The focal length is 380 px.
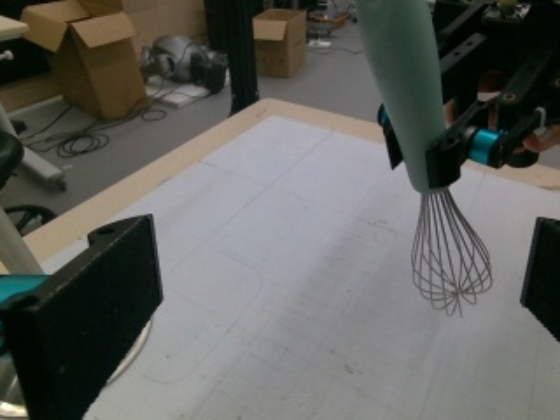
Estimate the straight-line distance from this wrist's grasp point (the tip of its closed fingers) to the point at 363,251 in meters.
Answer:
0.325

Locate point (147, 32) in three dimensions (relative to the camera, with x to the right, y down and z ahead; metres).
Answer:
(-0.929, -1.256, 2.730)

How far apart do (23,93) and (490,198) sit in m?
2.616

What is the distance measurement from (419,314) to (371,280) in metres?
0.057

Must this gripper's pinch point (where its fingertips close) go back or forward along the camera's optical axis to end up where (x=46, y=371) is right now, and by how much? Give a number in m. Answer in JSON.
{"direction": "back", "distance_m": 0.053}

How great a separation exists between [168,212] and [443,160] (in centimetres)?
39.4

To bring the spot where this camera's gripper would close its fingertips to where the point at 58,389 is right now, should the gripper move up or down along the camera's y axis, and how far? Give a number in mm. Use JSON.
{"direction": "down", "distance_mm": 21}

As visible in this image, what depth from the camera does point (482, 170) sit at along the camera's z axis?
54.9cm

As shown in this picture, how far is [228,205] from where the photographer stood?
499mm

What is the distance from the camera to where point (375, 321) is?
353 mm

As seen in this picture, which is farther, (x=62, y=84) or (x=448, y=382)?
(x=62, y=84)

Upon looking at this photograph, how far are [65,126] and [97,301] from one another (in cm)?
236.0

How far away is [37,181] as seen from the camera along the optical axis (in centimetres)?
169.9

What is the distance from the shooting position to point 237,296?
38.2 cm

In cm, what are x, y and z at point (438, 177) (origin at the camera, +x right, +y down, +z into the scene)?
(7.2, -1.5, 16.8)

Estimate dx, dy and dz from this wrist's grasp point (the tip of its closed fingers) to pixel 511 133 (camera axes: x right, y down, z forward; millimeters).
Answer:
(84, -41, 46)

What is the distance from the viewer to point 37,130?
2.080 metres

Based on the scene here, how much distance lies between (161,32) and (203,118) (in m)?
1.121

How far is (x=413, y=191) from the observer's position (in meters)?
0.511

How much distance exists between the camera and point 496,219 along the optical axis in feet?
1.509

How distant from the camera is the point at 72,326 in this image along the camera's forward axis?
6.5 centimetres

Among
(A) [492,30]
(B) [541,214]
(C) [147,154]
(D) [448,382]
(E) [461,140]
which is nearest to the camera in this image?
(E) [461,140]

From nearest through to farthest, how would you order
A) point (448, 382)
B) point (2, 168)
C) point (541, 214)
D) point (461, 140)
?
point (461, 140)
point (448, 382)
point (541, 214)
point (2, 168)

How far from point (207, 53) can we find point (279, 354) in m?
2.470

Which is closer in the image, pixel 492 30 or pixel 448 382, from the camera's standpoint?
pixel 492 30

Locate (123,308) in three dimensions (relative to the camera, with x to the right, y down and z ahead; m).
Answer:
(-0.032, 0.020, 0.080)

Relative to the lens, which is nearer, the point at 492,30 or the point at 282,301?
the point at 492,30
